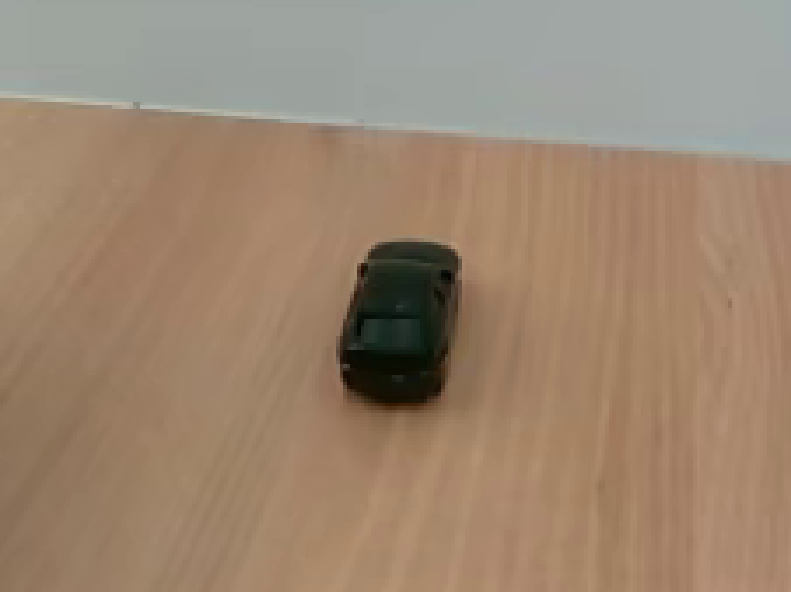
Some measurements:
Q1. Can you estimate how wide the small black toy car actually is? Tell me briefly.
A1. Roughly 1 inch.

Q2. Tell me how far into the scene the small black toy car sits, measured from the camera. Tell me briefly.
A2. Estimated at 14 inches.

